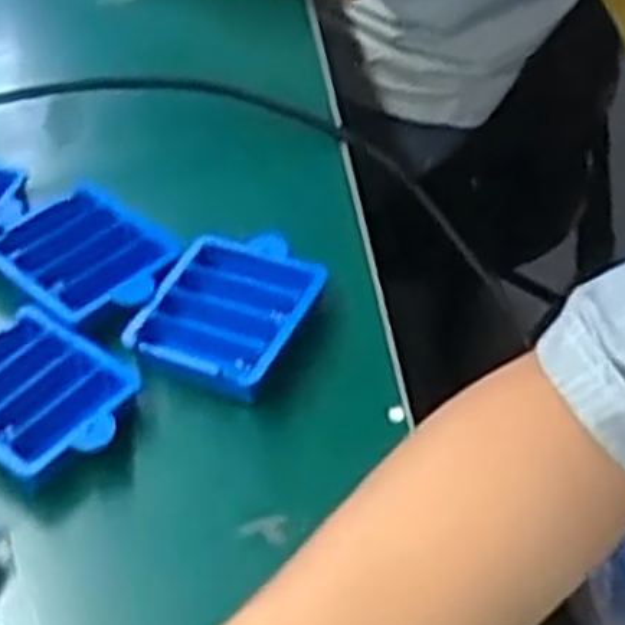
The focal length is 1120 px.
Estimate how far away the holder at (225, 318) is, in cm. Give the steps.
Edge pixels: (275, 234), (184, 375)
True size ≈ 7.0 cm
Apparent size = √((275 - 184)² + (375 - 234)²) = 168 px
Depth = focal length × true size / apparent size = 1120 × 7.0 / 168 = 46.7 cm
